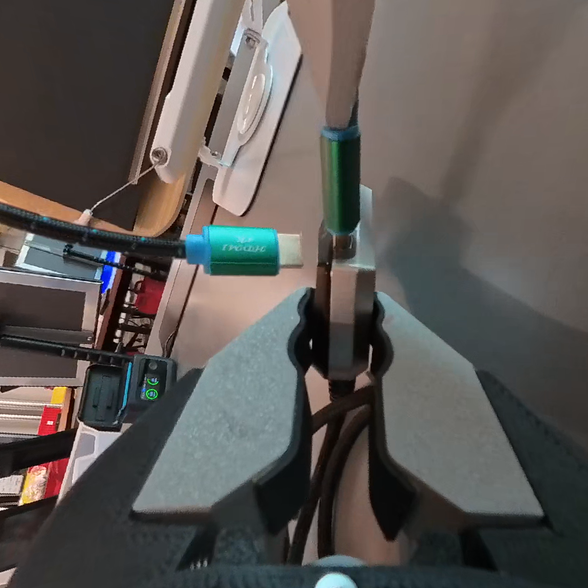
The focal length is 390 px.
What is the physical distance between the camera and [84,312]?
0.80 m

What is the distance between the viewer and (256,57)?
47.8cm

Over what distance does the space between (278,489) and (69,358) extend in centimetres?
83.4

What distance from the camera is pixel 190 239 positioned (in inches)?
5.84

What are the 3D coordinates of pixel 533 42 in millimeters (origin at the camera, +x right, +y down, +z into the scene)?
(94, -97, 152)

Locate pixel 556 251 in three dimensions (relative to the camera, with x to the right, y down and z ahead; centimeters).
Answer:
(8.6, -1.3, 12.1)

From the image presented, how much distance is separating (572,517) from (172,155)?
1.046 feet

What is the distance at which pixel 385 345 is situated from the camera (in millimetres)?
99

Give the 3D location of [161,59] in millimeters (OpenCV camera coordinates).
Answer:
(-91, -164, 310)

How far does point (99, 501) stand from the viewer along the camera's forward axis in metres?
0.07

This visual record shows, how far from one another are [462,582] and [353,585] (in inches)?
0.56

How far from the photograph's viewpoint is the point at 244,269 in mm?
156

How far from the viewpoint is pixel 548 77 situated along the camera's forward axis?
142mm

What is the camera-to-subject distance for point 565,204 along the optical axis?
122 millimetres

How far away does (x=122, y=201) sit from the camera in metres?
0.33
